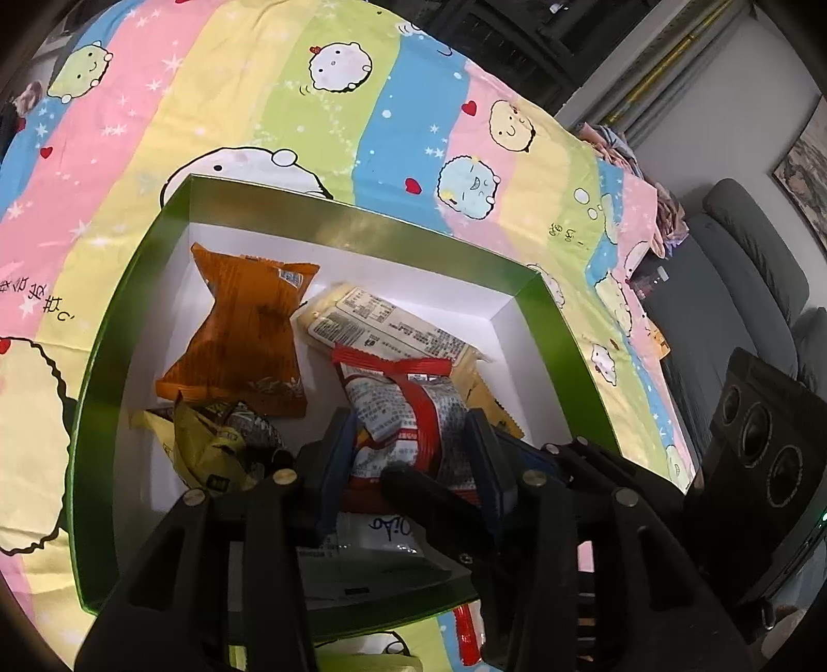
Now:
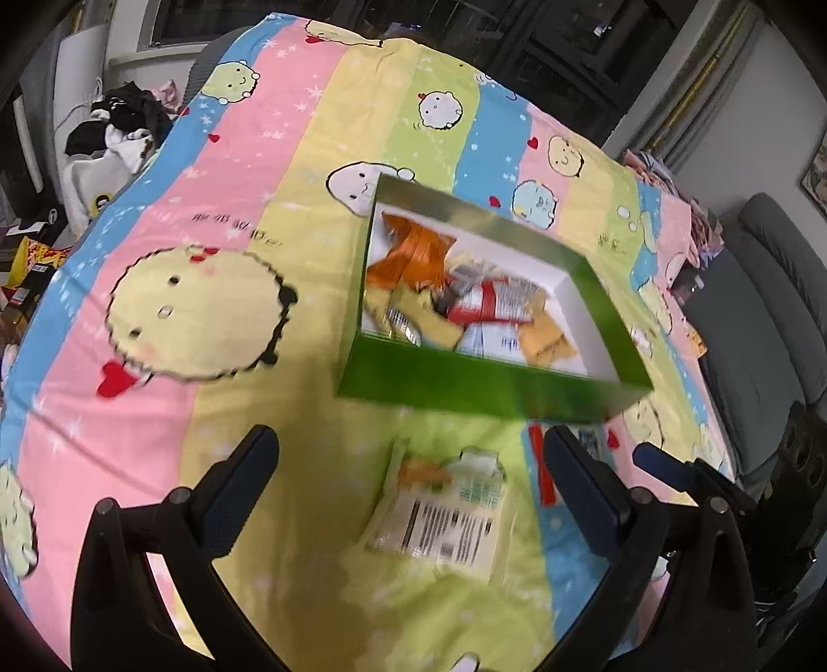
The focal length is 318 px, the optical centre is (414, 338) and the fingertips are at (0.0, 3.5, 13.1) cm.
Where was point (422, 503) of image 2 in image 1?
out of view
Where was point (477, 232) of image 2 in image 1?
[365, 251]
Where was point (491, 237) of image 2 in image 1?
[389, 257]
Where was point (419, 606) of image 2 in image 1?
out of view
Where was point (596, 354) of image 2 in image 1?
[549, 417]
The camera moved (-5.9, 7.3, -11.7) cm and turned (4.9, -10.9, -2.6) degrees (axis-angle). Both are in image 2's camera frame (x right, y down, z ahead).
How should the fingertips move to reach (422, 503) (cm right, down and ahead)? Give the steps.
Same point in image 1: out of view, so can't triangulate
Depth by eye ≈ 16.3 cm
Right of the camera ≈ 0.5 cm
Down from the camera ≈ 9.4 cm
From the fingertips = (right, down, depth) - fingertips = (0.5, 9.4, 16.3) - (0.0, 3.5, 13.1) = (0.5, 5.9, 3.2) cm
Would closing now pinch that exact spot? no
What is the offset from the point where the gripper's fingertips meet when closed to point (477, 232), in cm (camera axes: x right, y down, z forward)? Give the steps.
Same point in image 1: (365, 251)
Lens distortion: too large to triangulate
Depth by eye ≈ 32.1 cm
Right of the camera ≈ 6.7 cm
Down from the camera ≈ -11.2 cm
From the fingertips = (right, down, depth) - fingertips = (6.7, -11.2, 32.1) - (0.0, 3.5, 13.1) = (6.7, -14.7, 19.0) cm
Would closing now pinch that exact spot? no
